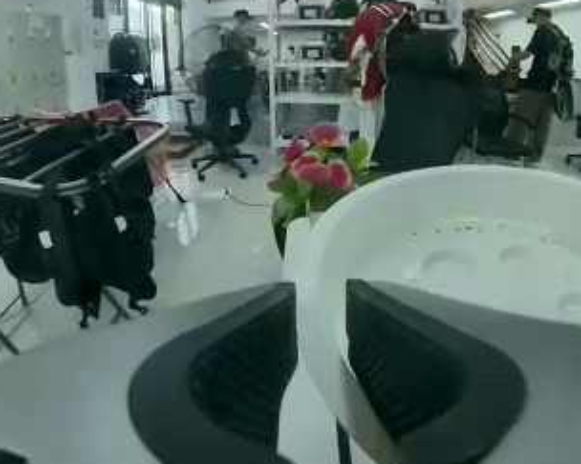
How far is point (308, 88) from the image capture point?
2961 mm

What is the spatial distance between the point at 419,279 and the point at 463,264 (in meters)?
0.031

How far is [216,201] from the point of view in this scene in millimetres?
2202

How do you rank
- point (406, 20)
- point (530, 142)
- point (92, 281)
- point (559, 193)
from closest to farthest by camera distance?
point (559, 193) < point (92, 281) < point (406, 20) < point (530, 142)

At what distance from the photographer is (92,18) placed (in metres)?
2.890

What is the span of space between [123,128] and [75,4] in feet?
13.062

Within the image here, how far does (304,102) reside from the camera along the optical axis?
9.136ft

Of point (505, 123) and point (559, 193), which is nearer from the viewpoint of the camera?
point (559, 193)

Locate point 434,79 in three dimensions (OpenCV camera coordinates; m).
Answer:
(0.492, -0.498, 0.801)

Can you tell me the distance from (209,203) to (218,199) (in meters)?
0.082

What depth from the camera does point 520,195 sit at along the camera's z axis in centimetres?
16.4

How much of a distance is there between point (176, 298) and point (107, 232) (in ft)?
3.369

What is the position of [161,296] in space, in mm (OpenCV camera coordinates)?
(-634, 340, 1435)

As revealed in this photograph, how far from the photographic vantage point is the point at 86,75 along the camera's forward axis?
315.4 cm

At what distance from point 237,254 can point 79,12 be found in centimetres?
397.0

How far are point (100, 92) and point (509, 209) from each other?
479.4cm

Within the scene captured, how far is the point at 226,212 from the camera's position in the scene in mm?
2079

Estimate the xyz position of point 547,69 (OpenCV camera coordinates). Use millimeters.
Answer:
(2329, -1310, 1706)

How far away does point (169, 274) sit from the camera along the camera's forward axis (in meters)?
1.564

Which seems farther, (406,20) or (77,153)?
(406,20)

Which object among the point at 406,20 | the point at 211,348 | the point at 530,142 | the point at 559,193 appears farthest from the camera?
the point at 530,142

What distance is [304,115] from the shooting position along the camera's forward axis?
341.2cm

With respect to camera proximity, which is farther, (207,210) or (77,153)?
(207,210)
